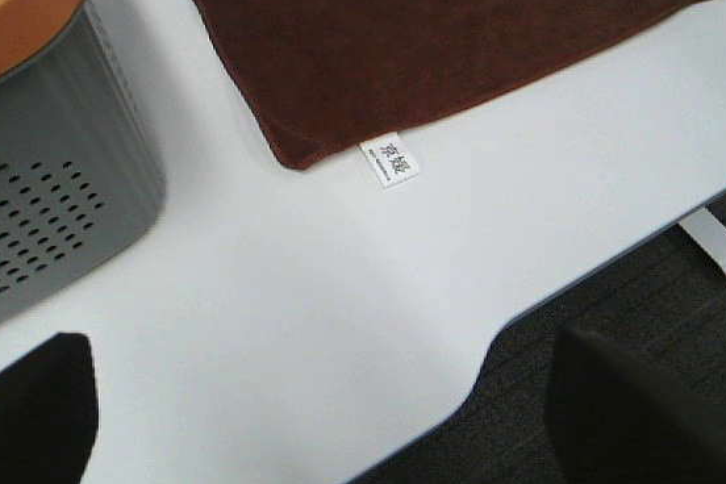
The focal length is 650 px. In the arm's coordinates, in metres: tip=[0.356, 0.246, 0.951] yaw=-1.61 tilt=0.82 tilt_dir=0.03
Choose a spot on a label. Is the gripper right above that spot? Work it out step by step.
Label: at (389, 157)
Spot straight below the gripper: (341, 472)
Error right in the picture: about 0.031 m
Error up in the picture: about 0.179 m
Picture right, in the arm's axes = (cos(yaw), sin(yaw)) = (cos(-1.61), sin(-1.61)) = (-0.039, -0.999)
Picture up, in the arm's axes = (-sin(yaw), cos(yaw)) = (0.999, -0.039)
Move = error right * picture right + error up * picture up = 0.031 * (-0.039, -0.999) + 0.179 * (0.999, -0.039) = (0.178, -0.038) m
Goal = tip + move = (0.356, 0.246) + (0.178, -0.038) = (0.534, 0.208) m
Length of the move = sqrt(0.178^2 + (-0.038)^2) = 0.182 m
Lined up (within 0.02 m)? 0.182 >= 0.02, so no
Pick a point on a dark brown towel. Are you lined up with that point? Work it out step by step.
Dark brown towel: at (357, 30)
Spot straight below the gripper: (341, 472)
Error right in the picture: about 0.013 m
Error up in the picture: about 0.284 m
Picture right, in the arm's axes = (cos(yaw), sin(yaw)) = (cos(-1.61), sin(-1.61)) = (-0.039, -0.999)
Picture up, in the arm's axes = (-sin(yaw), cos(yaw)) = (0.999, -0.039)
Move = error right * picture right + error up * picture up = 0.013 * (-0.039, -0.999) + 0.284 * (0.999, -0.039) = (0.283, -0.024) m
Goal = tip + move = (0.356, 0.246) + (0.283, -0.024) = (0.639, 0.222) m
Length of the move = sqrt(0.283^2 + (-0.024)^2) = 0.284 m
Lined up (within 0.02 m)? 0.284 >= 0.02, so no
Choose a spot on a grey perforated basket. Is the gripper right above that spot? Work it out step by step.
Grey perforated basket: at (32, 182)
Spot straight below the gripper: (341, 472)
Error right in the picture: about -0.132 m
Error up in the picture: about 0.111 m
Picture right, in the arm's axes = (cos(yaw), sin(yaw)) = (cos(-1.61), sin(-1.61)) = (-0.039, -0.999)
Picture up, in the arm's axes = (-sin(yaw), cos(yaw)) = (0.999, -0.039)
Move = error right * picture right + error up * picture up = -0.132 * (-0.039, -0.999) + 0.111 * (0.999, -0.039) = (0.116, 0.128) m
Goal = tip + move = (0.356, 0.246) + (0.116, 0.128) = (0.472, 0.374) m
Length of the move = sqrt(0.116^2 + 0.128^2) = 0.173 m
Lined up (within 0.02 m)? 0.173 >= 0.02, so no
